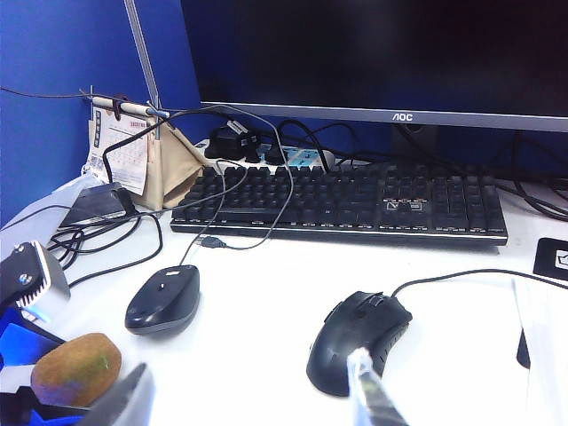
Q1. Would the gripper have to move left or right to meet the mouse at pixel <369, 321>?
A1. For the mouse at pixel <369, 321>, it's right.

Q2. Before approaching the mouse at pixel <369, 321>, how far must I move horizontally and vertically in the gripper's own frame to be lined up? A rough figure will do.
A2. Move 3 inches to the right and 8 inches down.

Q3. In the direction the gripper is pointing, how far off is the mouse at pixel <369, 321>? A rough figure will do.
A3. The mouse at pixel <369, 321> is 8 inches ahead.

